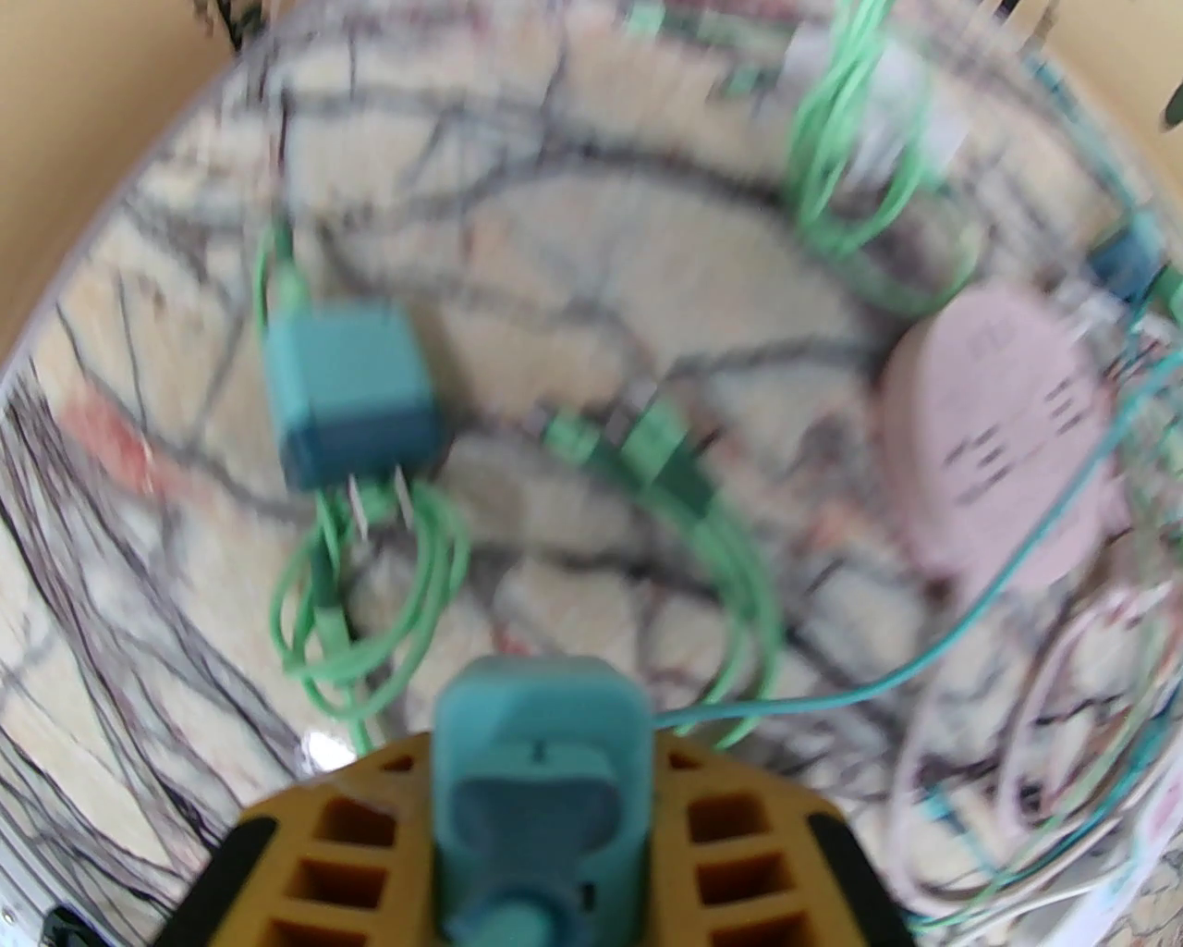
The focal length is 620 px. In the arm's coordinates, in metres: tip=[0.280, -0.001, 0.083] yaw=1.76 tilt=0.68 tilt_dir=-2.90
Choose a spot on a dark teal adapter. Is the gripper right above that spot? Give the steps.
Dark teal adapter: pixel (355, 409)
Spot straight below the gripper: (508, 741)
Gap right in the picture ≈ -0.039 m
Gap up in the picture ≈ 0.068 m
Picture right, in the arm's axes = (cos(yaw), sin(yaw)) = (cos(1.76), sin(1.76)) = (-0.188, 0.982)
Picture up, in the arm's axes = (-sin(yaw), cos(yaw)) = (-0.982, -0.188)
Move = gap right · picture right + gap up · picture up = -0.039 · (-0.188, 0.982) + 0.068 · (-0.982, -0.188) = (-0.059, -0.051) m
Target = tip + move = (0.280, -0.001) + (-0.059, -0.051) = (0.221, -0.052) m
Length of the move = √((-0.059)² + (-0.051)²) = 0.078 m
Lined up (within 0.02 m)? 0.078 ≥ 0.02, so no
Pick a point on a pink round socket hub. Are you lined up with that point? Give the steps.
Pink round socket hub: pixel (992, 392)
Spot straight below the gripper: (508, 741)
Gap right in the picture ≈ 0.147 m
Gap up in the picture ≈ 0.075 m
Picture right, in the arm's axes = (cos(yaw), sin(yaw)) = (cos(1.76), sin(1.76)) = (-0.188, 0.982)
Picture up, in the arm's axes = (-sin(yaw), cos(yaw)) = (-0.982, -0.188)
Move = gap right · picture right + gap up · picture up = 0.147 · (-0.188, 0.982) + 0.075 · (-0.982, -0.188) = (-0.101, 0.130) m
Target = tip + move = (0.280, -0.001) + (-0.101, 0.130) = (0.179, 0.129) m
Length of the move = √((-0.101)² + 0.130²) = 0.165 m
Lined up (within 0.02 m)? 0.165 ≥ 0.02, so no
